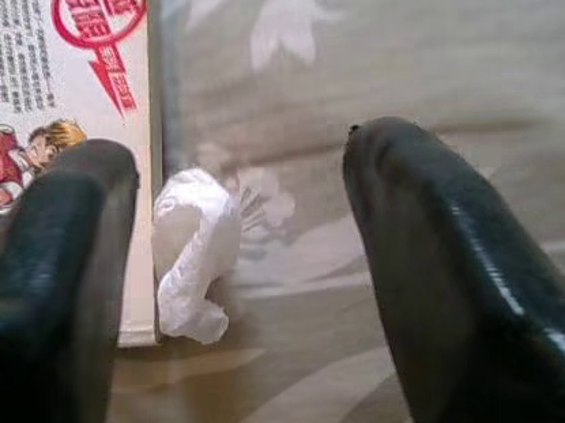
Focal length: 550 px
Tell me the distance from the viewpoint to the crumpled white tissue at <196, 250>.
Depth: 14.8 cm.
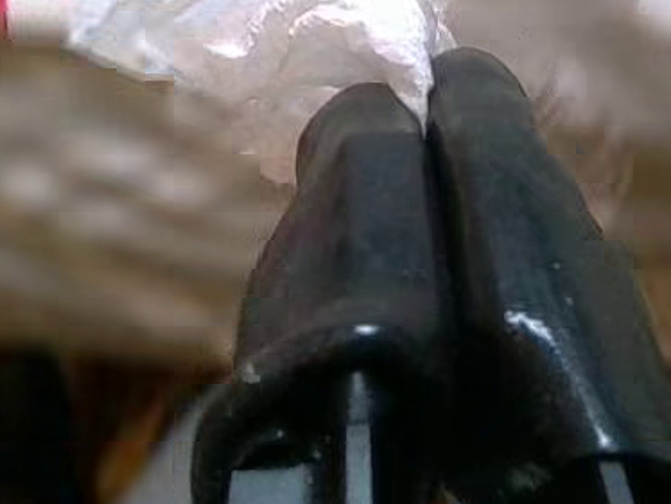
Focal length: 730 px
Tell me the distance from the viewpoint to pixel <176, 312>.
Depth: 31.8 cm.
